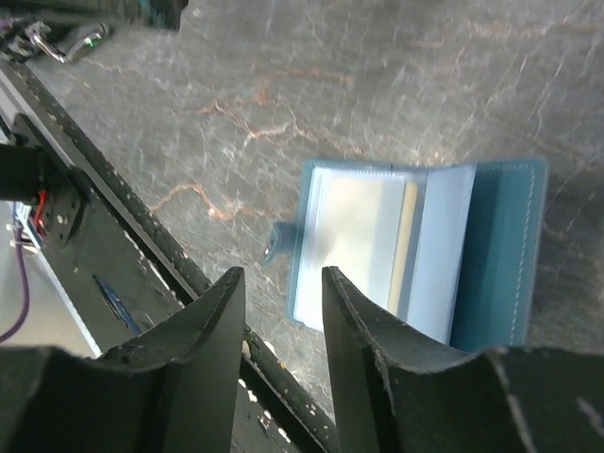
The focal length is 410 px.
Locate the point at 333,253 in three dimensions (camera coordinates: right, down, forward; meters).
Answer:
(0.018, 0.016, 0.238)

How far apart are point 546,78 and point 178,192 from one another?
25.8cm

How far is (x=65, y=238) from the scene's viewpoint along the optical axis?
1.367 ft

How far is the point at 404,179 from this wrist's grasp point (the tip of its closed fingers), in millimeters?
99

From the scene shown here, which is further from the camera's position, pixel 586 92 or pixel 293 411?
pixel 293 411

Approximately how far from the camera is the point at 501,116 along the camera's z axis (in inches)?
7.85

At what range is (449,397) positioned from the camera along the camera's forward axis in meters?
0.042

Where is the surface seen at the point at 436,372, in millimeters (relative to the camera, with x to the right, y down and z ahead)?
(14, 15, 43)

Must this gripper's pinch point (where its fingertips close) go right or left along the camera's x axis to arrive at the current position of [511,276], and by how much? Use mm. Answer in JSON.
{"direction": "right", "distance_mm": 81}

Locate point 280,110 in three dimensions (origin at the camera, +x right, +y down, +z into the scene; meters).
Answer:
(-0.014, -0.078, 0.274)

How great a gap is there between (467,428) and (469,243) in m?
0.130

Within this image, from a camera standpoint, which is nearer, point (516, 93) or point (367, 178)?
point (516, 93)

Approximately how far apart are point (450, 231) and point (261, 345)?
0.168 m

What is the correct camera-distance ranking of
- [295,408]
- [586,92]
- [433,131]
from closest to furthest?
[586,92] < [433,131] < [295,408]

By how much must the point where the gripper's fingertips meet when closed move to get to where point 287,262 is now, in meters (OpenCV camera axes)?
(-0.003, 0.006, 0.119)

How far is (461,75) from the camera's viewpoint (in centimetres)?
21.0

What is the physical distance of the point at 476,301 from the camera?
0.154 m

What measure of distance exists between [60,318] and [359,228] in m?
0.370

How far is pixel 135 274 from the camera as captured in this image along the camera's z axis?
36.0 cm

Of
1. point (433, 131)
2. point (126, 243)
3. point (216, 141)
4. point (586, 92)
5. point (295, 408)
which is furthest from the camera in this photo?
point (126, 243)

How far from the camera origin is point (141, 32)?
36.3 cm

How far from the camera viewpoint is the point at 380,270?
22.1 centimetres

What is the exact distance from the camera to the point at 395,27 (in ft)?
0.754

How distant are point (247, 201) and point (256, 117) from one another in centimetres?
5.9

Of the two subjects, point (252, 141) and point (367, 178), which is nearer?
point (367, 178)

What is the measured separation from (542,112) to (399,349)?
0.165 m

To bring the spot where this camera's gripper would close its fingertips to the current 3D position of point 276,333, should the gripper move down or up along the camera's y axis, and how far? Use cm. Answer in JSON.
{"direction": "down", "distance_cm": 5.4}
